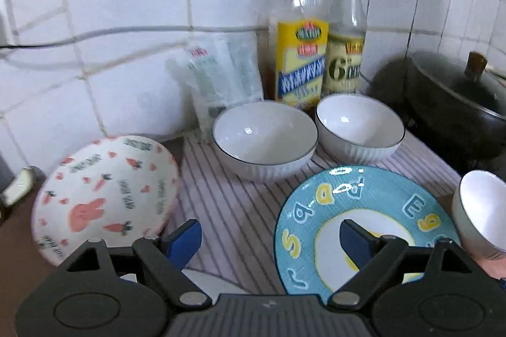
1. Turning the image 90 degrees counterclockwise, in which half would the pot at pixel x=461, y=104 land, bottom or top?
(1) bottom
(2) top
(2)
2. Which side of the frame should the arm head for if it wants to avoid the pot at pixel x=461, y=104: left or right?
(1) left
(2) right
(1)
